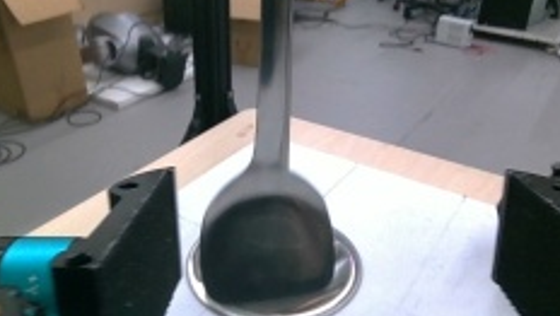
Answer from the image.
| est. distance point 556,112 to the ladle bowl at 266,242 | 242.3 centimetres. |
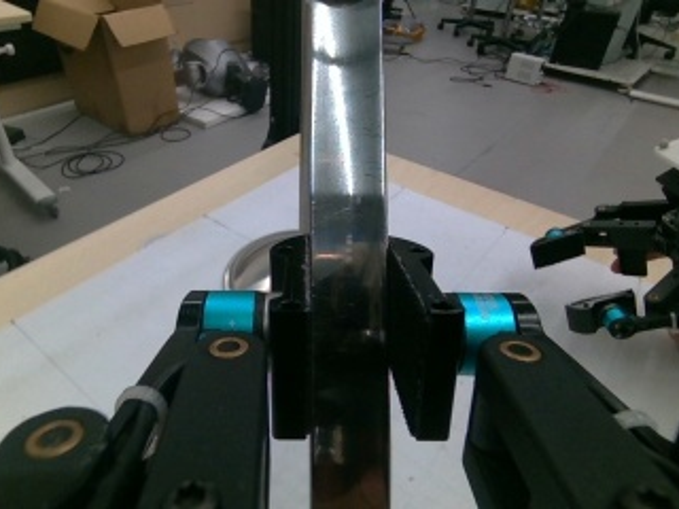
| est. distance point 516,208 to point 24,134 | 220.7 centimetres. |
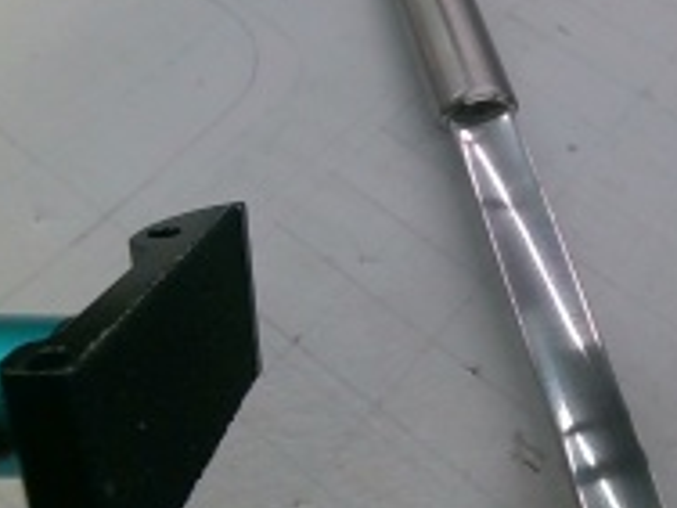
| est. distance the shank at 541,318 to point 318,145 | 7.5 centimetres. |
